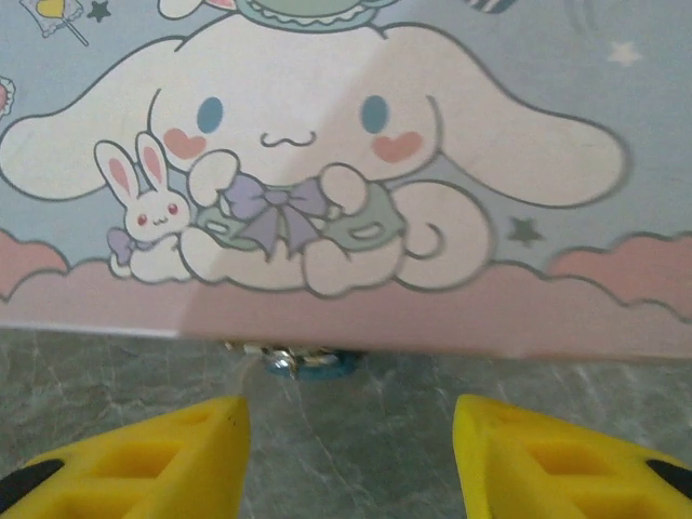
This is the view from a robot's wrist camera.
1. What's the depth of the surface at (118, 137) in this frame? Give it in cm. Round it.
9 cm
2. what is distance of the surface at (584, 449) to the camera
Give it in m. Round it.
0.07 m
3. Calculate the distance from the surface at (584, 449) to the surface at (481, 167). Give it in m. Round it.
0.05 m
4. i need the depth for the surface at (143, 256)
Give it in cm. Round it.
8 cm
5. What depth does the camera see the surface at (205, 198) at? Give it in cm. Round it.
8 cm
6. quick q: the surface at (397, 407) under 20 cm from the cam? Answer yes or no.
yes
